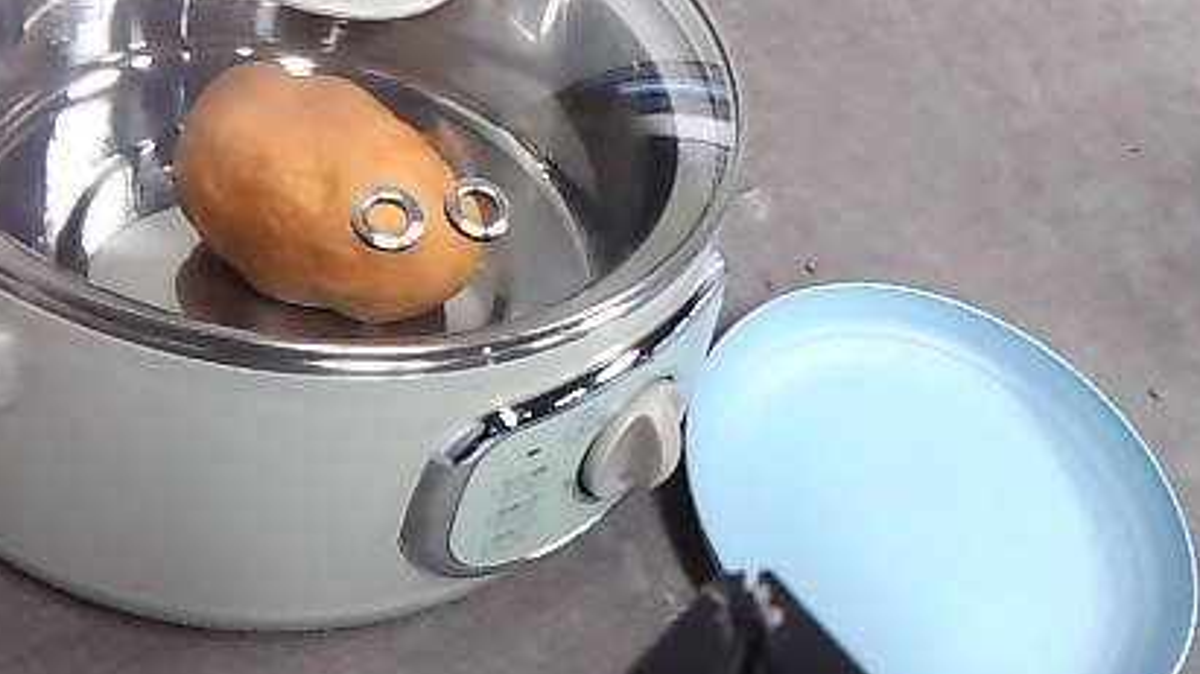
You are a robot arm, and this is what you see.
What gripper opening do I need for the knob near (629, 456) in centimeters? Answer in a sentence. For the knob near (629, 456), the width is 3.5 centimeters.
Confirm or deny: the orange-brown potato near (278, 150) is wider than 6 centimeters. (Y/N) Y.
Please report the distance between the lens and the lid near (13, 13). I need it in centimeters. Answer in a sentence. In camera coordinates, the lid near (13, 13) has a depth of 37.5 centimeters.
